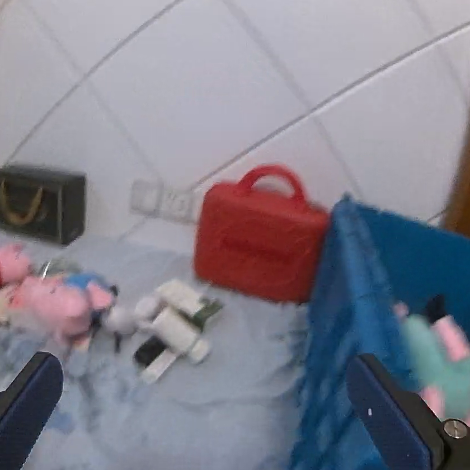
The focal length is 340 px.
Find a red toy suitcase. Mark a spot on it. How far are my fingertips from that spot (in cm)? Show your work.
Where the fingertips would meet: at (209, 346), depth: about 12.9 cm
Red toy suitcase: at (260, 241), depth: about 73.3 cm
Ahead = object depth - fingertip depth = 73.3 - 12.9 = 60.4 cm
Right of the fingertips: about 11.5 cm
Down from the fingertips: about -5.8 cm
Total distance = sqrt(ahead^2 + right^2 + down^2) = sqrt(60.4^2 + 11.5^2 + (-5.8)^2) = 61.8 cm
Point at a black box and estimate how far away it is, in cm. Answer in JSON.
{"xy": [33, 201], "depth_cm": 80.6}
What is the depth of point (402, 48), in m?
0.629
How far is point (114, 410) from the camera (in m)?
0.457
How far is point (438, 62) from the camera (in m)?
0.619
